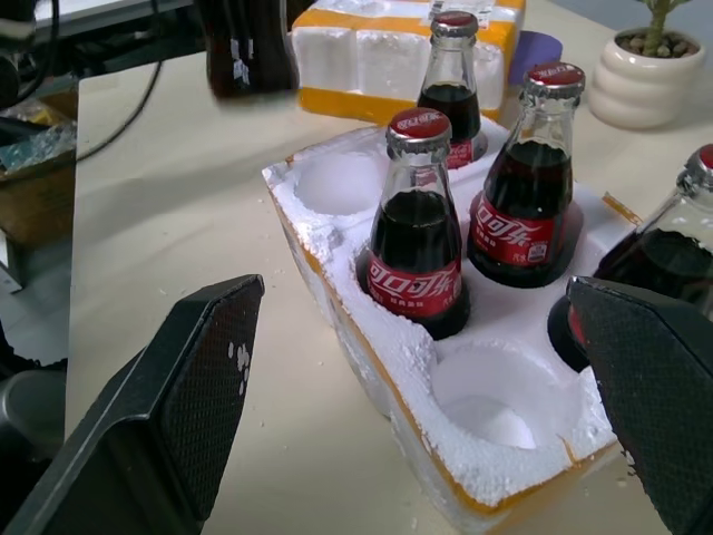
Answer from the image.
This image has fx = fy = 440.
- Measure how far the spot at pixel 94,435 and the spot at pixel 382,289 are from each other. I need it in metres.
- The estimated distance from the spot at pixel 382,289 to the spot at pixel 94,435 is 0.186m.
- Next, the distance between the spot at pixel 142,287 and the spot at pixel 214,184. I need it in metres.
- The segment joining the spot at pixel 142,287 and the spot at pixel 214,184 has a length of 0.147m.
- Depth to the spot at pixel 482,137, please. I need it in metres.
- The depth of the spot at pixel 482,137 is 0.326m.
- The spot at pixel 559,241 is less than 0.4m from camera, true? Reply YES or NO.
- YES
